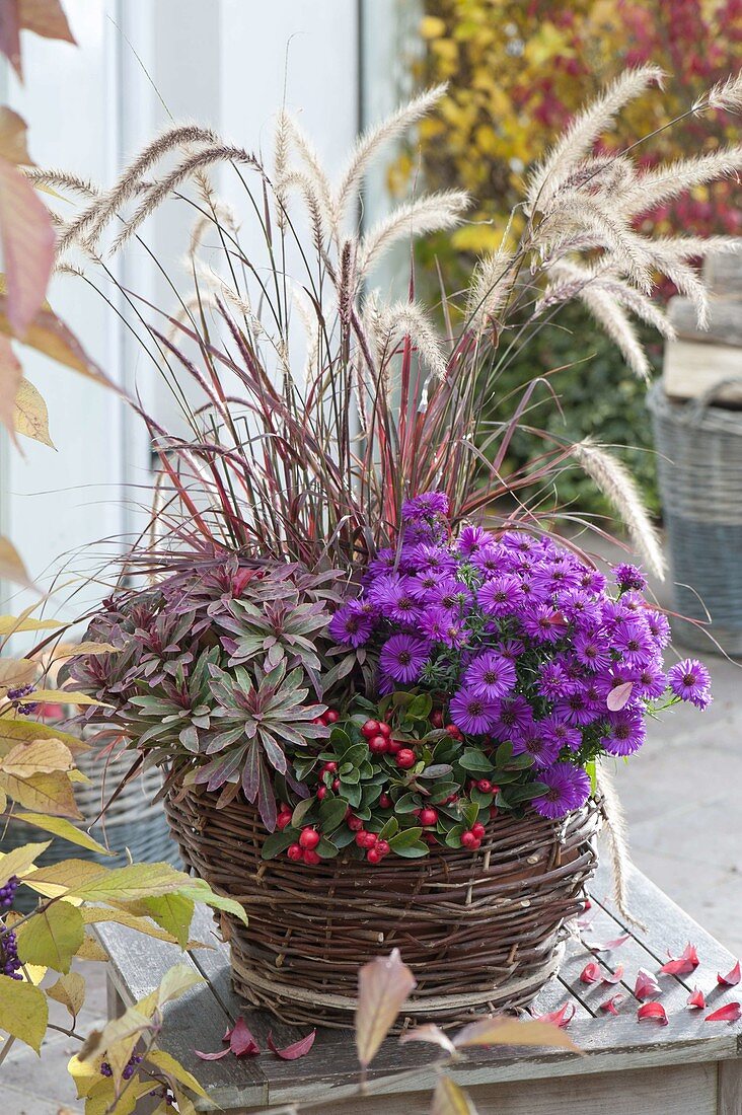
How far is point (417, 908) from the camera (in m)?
1.844
